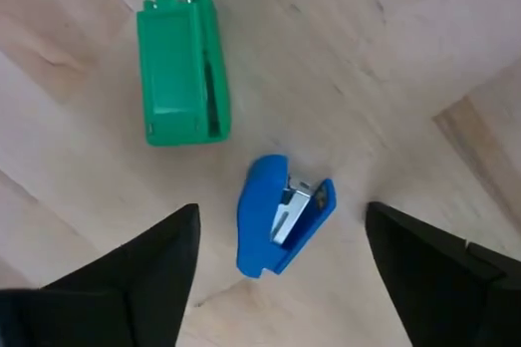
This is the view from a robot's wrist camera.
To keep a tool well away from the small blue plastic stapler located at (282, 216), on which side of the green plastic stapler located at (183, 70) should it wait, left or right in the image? Left
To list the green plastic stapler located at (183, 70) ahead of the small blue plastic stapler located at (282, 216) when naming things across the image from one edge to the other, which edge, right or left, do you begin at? Left
